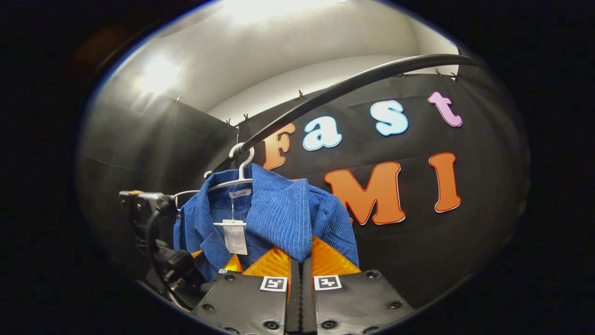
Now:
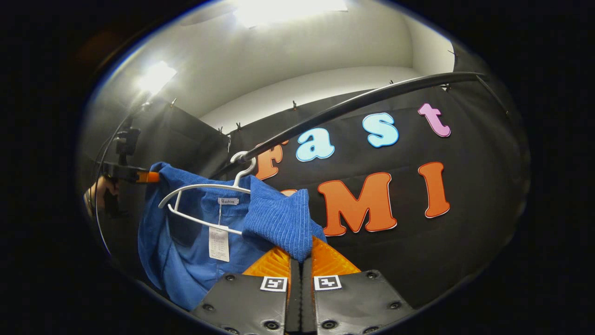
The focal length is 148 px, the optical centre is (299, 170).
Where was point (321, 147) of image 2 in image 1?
[328, 136]
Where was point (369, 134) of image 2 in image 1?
[377, 122]
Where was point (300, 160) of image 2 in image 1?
[307, 149]
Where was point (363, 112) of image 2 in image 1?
[370, 100]
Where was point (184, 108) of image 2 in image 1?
[190, 103]
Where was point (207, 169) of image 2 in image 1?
[215, 161]
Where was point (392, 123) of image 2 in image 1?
[401, 111]
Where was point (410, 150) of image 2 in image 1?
[420, 139]
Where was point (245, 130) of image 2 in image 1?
[253, 121]
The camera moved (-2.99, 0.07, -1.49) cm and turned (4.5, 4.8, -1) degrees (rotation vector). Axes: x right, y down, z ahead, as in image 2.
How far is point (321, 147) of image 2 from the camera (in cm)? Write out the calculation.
In image 1: (328, 136)
Lens distortion: too large to triangulate
Estimated depth ≈ 83.7 cm
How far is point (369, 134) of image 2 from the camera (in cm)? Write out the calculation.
In image 1: (377, 122)
Lens distortion: too large to triangulate
Estimated depth ≈ 73.4 cm
